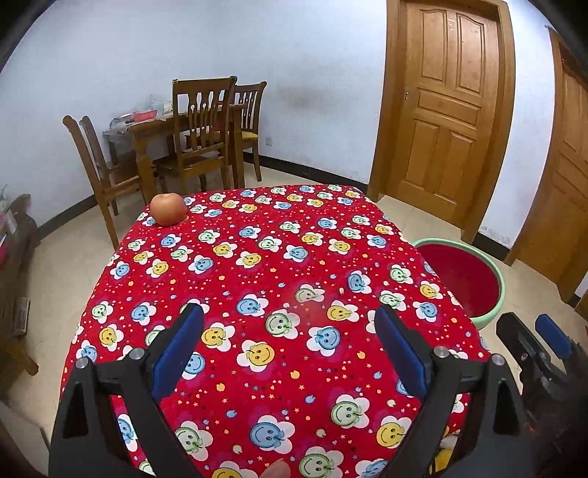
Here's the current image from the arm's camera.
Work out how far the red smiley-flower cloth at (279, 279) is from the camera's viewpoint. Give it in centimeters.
Around 30.0 centimeters

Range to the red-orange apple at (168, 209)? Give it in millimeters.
Around 388 millimeters

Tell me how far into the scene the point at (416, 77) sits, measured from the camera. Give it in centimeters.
Around 121.7 centimeters

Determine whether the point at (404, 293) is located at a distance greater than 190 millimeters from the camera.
Yes

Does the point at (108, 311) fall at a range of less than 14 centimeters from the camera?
No

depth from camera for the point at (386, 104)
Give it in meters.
Around 1.327 meters

